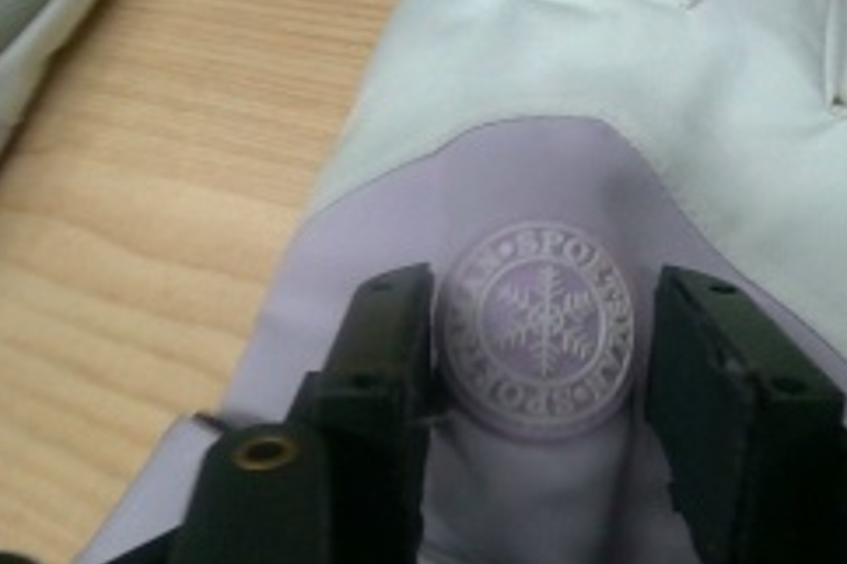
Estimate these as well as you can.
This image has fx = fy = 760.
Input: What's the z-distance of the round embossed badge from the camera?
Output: 9.8 cm.
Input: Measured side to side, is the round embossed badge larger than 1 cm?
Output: Yes.
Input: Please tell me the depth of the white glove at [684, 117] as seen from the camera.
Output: 13.1 cm.
